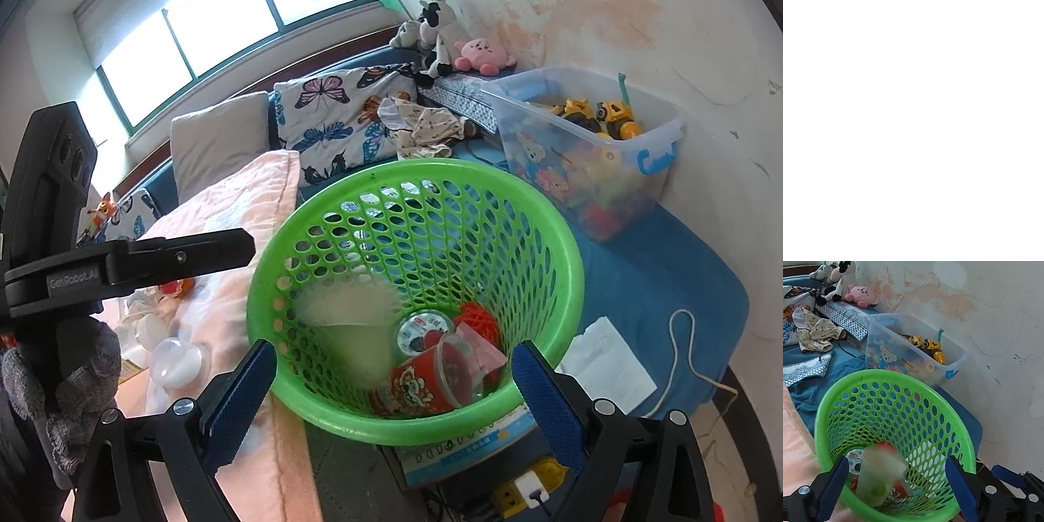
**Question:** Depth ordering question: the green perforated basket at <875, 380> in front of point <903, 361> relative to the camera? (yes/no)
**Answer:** yes

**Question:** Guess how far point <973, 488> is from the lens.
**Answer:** 73 millimetres

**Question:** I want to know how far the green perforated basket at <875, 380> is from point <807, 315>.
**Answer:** 835 millimetres

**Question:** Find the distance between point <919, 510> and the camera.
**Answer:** 203 millimetres

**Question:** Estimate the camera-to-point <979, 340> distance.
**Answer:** 734 millimetres

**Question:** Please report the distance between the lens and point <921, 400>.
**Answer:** 344 millimetres

